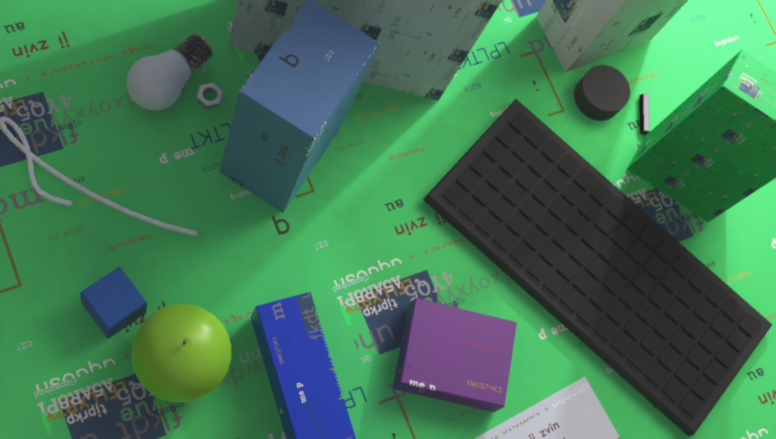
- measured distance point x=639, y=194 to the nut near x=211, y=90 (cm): 39.1
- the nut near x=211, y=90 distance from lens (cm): 98.6
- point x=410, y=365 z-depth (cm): 92.4
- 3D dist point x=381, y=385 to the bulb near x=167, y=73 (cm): 30.6
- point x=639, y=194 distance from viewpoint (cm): 105.1
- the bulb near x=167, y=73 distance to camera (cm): 94.2
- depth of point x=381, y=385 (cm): 94.3
